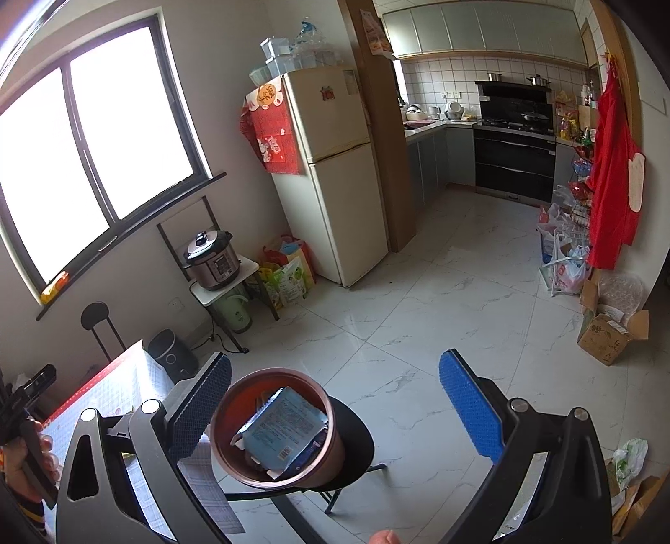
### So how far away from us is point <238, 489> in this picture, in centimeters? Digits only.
81.1

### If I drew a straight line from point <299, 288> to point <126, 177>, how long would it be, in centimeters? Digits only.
138.3

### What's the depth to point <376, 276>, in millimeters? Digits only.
1769

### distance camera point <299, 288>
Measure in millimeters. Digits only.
1710

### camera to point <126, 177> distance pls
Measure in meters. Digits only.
1.104

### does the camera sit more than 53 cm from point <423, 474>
Yes

